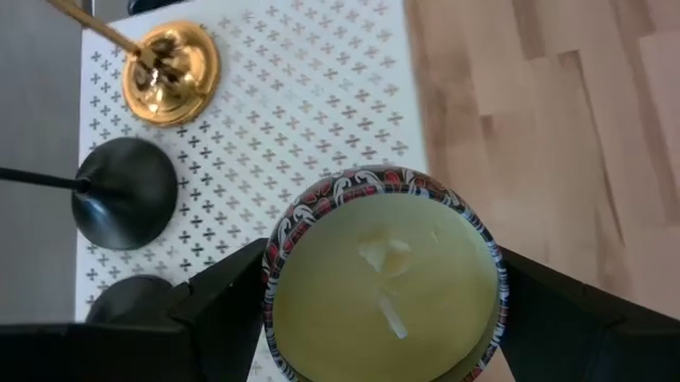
How far must I translate sideways so my jaws align with the round patterned candle tin located at (385, 278)? 0.2 cm to the right, more or less.
to reach the gold candle holder located at (170, 69) the gripper should move how much each direction in its frame Head 10.9 cm to the left, 5.6 cm up and 11.0 cm forward.
Forward distance along the gripper's pointing direction, fingertips to the black candle holder located at (121, 193)? 7.8 cm in the pointing direction.
